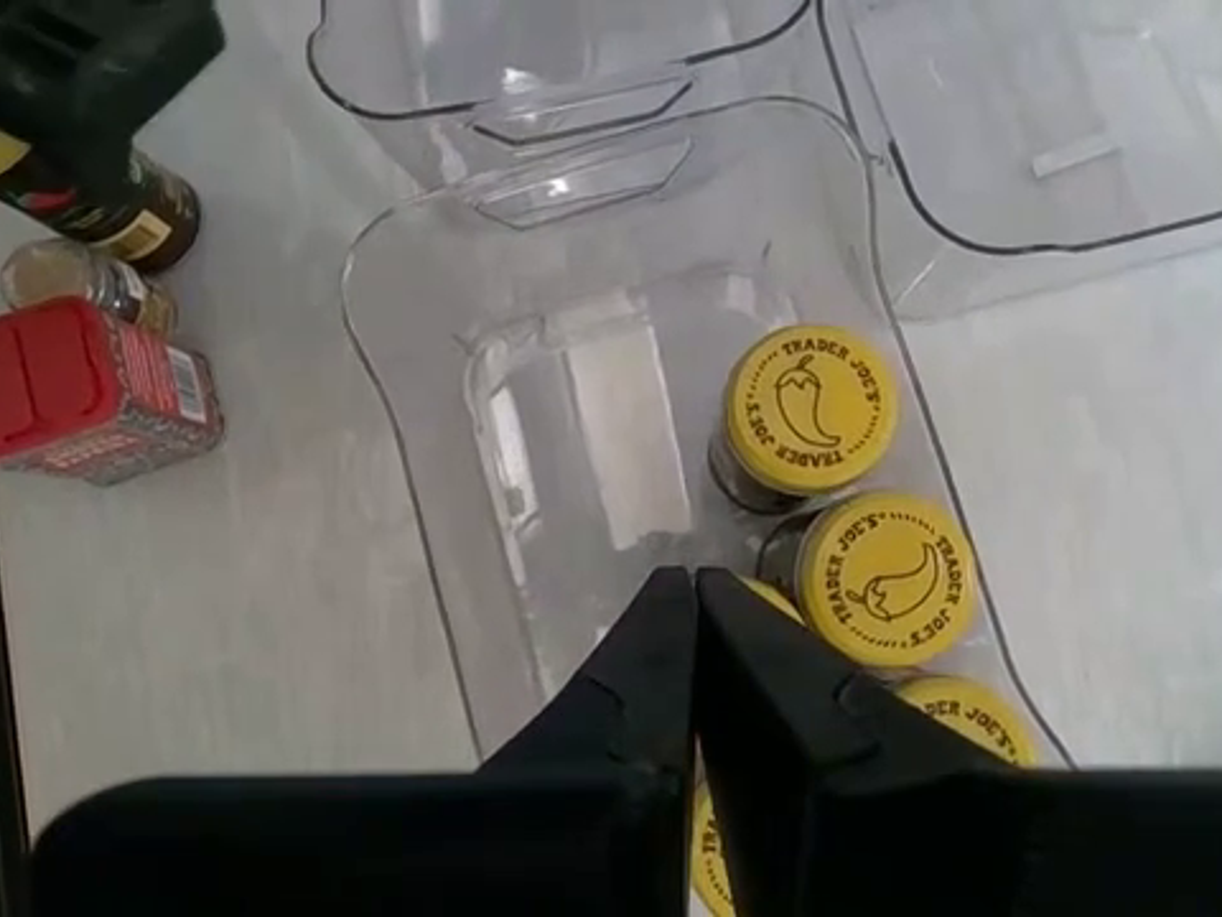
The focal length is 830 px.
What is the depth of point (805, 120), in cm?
36.8
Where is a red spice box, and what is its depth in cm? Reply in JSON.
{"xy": [64, 396], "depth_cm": 28.3}
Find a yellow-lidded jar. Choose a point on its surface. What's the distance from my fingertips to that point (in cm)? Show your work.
Where the fingertips would meet: pixel (700, 600), depth ≈ 10.9 cm
Yellow-lidded jar: pixel (958, 701), depth ≈ 22.9 cm
Ahead = object depth − fingertip depth = 22.9 − 10.9 = 12.0 cm
Right of the fingertips ≈ 8.4 cm
Down from the fingertips ≈ 4.9 cm
Distance = √(ahead² + right² + down²) = √(12.0² + 8.4² + 4.9²) = 15.4 cm
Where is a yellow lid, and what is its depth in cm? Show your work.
Pixel: (813, 396)
Edges: (726, 411), (897, 411)
Apparent span = 897 − 726 = 171 px
Actual span ≈ 4.9 cm
Distance = focal length × actual span / apparent span = 830 × 4.9 / 171 = 23.8 cm
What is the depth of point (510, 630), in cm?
34.9
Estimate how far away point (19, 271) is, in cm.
31.0
